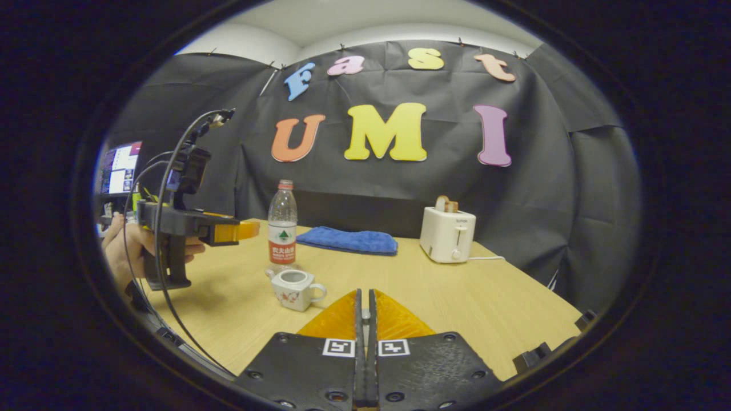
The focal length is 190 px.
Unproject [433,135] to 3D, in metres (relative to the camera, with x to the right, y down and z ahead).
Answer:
(0.268, -0.350, 0.666)

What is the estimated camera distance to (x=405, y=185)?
0.722m

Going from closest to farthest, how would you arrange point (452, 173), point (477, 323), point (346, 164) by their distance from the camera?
point (477, 323) → point (452, 173) → point (346, 164)

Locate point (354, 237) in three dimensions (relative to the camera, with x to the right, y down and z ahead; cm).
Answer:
(-5.2, 11.3, 64.8)

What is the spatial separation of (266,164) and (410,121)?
793 mm

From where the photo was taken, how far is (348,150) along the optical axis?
78.8cm

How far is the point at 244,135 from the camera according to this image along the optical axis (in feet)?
2.961

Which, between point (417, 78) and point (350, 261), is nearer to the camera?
point (350, 261)

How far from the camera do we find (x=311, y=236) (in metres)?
0.631

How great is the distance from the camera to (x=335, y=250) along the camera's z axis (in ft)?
1.897

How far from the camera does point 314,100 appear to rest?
0.849 meters

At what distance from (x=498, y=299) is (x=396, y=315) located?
33.4 centimetres

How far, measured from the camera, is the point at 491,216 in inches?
24.99

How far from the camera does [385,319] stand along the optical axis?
3.78 inches

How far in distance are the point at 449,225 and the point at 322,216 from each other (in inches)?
22.08

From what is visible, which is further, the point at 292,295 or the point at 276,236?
the point at 276,236

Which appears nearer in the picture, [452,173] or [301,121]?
[452,173]

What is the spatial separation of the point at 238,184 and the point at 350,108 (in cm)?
82.0

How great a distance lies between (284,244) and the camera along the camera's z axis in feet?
1.102

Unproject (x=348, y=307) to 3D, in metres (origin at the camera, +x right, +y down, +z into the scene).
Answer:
(-0.015, 0.079, 0.112)

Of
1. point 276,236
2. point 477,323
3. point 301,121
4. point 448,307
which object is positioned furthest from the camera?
point 301,121

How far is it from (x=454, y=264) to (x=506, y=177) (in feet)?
1.497

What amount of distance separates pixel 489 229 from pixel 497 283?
37.3cm
